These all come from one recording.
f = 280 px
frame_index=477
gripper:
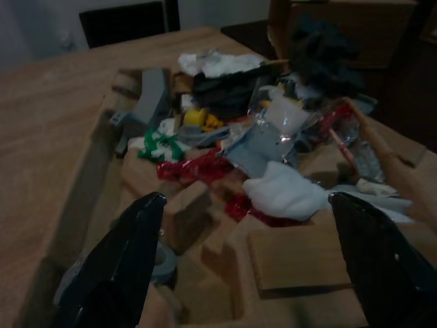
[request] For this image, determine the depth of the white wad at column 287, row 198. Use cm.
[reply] 21.4cm
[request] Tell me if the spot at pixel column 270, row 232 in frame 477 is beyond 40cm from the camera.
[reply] no
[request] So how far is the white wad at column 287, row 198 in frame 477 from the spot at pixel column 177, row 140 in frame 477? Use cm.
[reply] 14.1cm
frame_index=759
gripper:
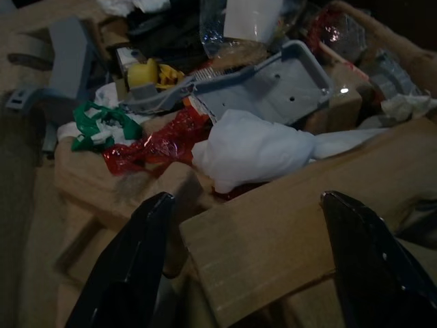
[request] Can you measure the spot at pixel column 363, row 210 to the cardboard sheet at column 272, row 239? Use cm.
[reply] 3.6cm
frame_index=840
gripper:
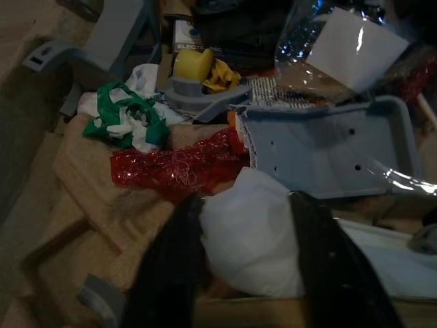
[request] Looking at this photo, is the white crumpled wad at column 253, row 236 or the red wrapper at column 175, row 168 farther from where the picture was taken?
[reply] the red wrapper
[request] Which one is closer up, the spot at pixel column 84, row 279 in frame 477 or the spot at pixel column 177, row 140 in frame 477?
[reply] the spot at pixel column 84, row 279 in frame 477
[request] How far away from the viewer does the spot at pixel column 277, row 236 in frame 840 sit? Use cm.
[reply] 9.4cm
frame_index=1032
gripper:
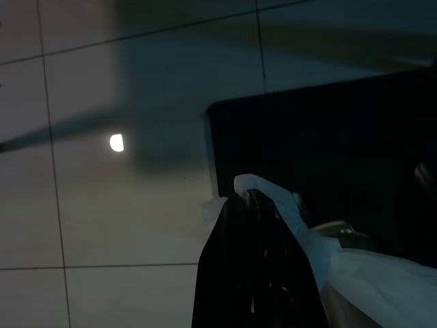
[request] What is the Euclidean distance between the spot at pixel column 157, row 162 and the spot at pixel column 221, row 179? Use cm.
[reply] 16.4cm
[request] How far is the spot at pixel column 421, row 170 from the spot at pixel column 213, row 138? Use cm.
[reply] 44.8cm
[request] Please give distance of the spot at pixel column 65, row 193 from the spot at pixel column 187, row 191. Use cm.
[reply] 35.0cm
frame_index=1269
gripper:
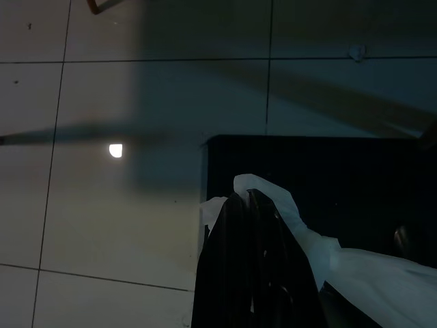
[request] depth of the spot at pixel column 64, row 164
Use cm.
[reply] 74.2cm
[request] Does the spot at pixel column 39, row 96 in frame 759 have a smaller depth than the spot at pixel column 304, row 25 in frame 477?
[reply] yes
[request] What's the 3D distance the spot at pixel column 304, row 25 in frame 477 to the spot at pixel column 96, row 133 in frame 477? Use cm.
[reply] 26.6cm
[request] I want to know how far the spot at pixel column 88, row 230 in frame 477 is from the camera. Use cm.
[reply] 22.9cm
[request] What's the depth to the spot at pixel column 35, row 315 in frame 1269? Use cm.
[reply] 71.6cm
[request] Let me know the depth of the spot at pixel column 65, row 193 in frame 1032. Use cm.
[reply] 73.4cm
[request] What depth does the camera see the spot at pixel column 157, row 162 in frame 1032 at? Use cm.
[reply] 67.4cm
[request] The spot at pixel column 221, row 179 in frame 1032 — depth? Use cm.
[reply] 64.1cm
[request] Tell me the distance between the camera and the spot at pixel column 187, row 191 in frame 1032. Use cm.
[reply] 65.7cm
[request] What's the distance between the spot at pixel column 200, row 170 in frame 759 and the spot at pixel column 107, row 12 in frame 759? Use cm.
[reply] 17.5cm
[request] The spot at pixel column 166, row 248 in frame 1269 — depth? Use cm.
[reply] 66.7cm
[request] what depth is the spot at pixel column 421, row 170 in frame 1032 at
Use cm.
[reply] 56.4cm
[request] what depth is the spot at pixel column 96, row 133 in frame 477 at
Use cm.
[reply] 28.1cm
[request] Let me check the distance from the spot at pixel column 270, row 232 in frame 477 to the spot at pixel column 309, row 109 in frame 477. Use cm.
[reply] 19.5cm
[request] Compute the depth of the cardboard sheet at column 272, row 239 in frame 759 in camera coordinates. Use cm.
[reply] 10.7cm
